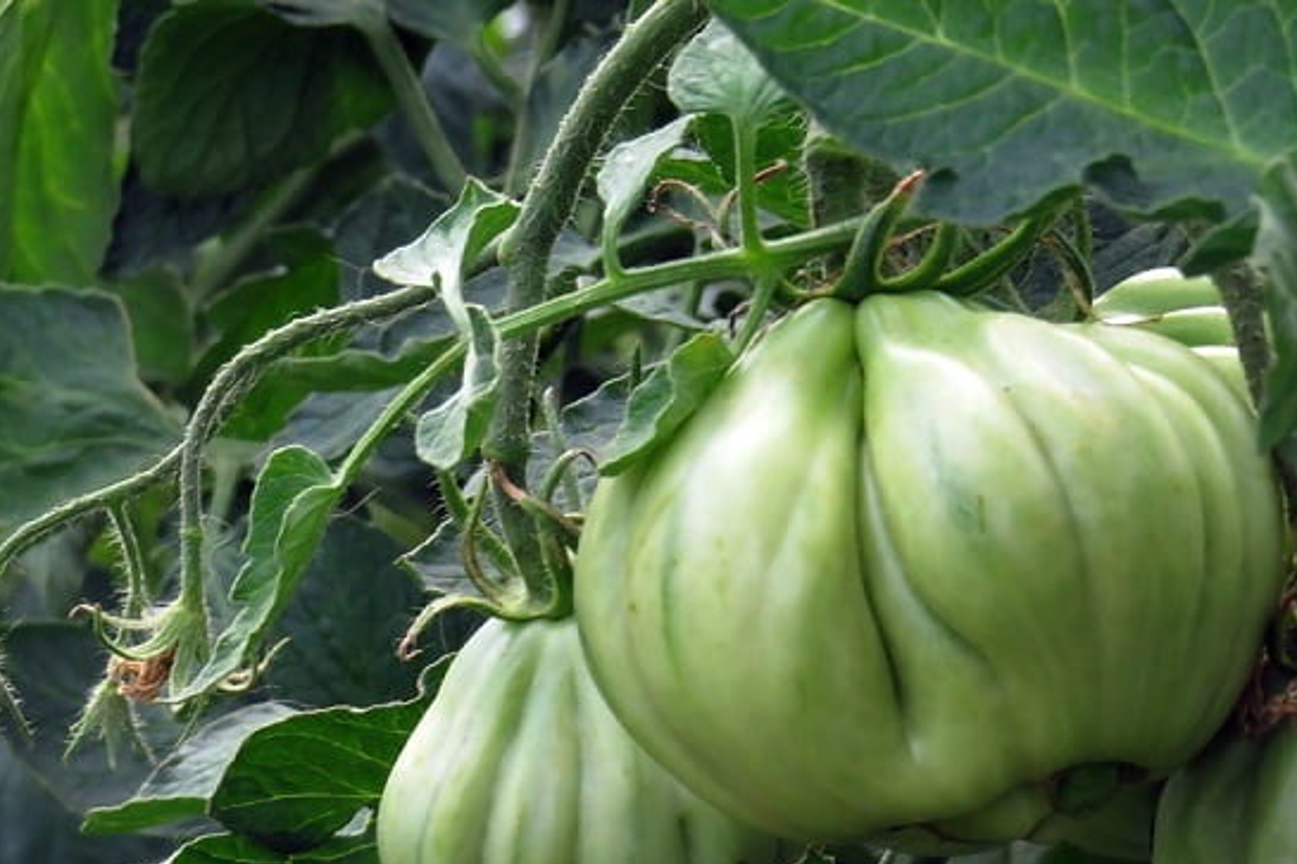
Input: Does a 8 in opening suffice to grasp the large ribbed green tomato near column 934, row 570 across its width? Return a boolean.
Output: true
Input: Compute the depth of the hairy stem near column 232, row 396 in camera coordinates. In inches, please.
Output: 22.5 in
Input: Depth estimate for the large ribbed green tomato near column 934, row 570, please. In inches, please.
Output: 19.1 in
